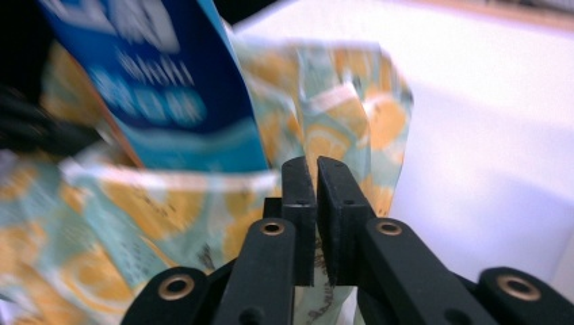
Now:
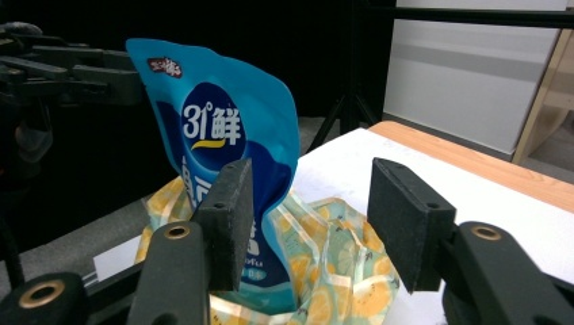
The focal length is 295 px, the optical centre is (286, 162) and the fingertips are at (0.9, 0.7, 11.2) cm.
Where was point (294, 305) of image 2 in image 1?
[262, 165]
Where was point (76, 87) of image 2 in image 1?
out of view
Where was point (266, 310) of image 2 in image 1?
[226, 173]
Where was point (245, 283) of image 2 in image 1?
[174, 136]
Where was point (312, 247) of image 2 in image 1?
[276, 98]
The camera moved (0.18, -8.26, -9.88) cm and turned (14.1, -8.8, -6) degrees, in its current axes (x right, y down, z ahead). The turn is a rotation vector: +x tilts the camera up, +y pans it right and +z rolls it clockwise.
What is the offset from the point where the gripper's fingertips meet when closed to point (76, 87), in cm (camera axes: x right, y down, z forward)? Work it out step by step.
Match in image 1: out of view, so can't triangulate
Depth by eye ≈ 21.7 cm
Right of the camera ≈ -15.6 cm
Down from the camera ≈ -5.6 cm
From the fingertips = (right, down, depth) - fingertips = (-15.6, -5.6, 21.7) - (0.9, 0.7, 11.2) = (-16.5, -6.3, 10.5) cm
Between the fingers? no
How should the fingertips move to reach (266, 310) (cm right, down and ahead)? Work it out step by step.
Match in image 1: (226, 173)
Lens distortion: small
Without the rotation = (226, 173) rotated by (-14.1, 8.8, 6) degrees = (266, 243)
Parallax in y = 243 - 310 = -67 px
Pixels from centre = 243 - 162 = 81 px
Depth = (focal length * move down - pixels from centre * move ahead) / parallax = (295 * (-8.26) - 81 * (-9.88)) / (-67) = (-2436.7 - (-800.28)) / (-67) = -1636.42 / (-67) = 24.4 cm
Right of the camera = (x - centre x) * depth / focal length = (266 - 286) * 24.4 / 295 = -1.7 cm
Down from the camera = (y - centre y) * depth / focal length = (310 - 162) * 24.4 / 295 = 12.2 cm
From the fingertips = (right, down, depth) - fingertips = (-1.7, 12.2, 24.4) - (0.9, 0.7, 11.2) = (-2.6, 11.5, 13.2) cm
Between the fingers? no
